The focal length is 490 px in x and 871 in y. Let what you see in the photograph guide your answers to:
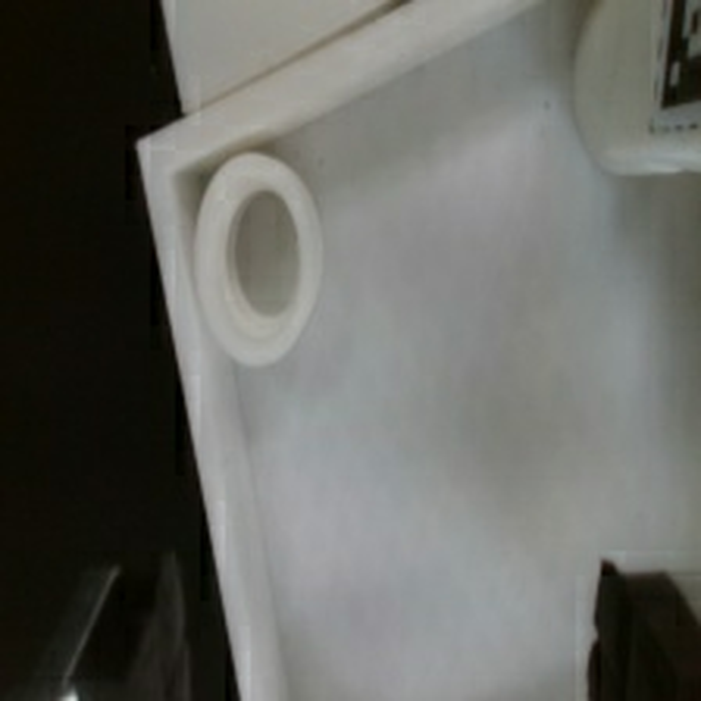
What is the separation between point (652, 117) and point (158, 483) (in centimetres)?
15.9

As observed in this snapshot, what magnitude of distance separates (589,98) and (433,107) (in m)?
0.045

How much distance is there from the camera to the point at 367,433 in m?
0.166

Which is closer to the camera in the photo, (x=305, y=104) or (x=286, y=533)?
(x=305, y=104)

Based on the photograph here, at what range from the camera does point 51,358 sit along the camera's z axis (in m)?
0.167

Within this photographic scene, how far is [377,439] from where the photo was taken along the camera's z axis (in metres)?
0.166

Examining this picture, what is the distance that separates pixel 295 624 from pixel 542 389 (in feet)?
0.314

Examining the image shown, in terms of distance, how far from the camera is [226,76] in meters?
0.151

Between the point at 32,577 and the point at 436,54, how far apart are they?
170 mm

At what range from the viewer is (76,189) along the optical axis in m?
0.161

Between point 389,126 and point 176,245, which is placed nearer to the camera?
point 176,245

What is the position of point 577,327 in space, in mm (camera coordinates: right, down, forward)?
(72, -3, 161)

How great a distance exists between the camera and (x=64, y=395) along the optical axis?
0.551 feet

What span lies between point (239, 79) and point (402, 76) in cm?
5.0

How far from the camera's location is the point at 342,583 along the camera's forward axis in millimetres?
172

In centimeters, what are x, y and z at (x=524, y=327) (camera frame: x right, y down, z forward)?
(5.5, -0.3, 16.2)

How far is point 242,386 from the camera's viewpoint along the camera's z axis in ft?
0.543

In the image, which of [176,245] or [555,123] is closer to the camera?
[176,245]

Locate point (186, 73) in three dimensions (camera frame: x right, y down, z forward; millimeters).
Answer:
(-53, -47, 154)

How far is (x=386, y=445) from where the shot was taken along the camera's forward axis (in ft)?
0.546
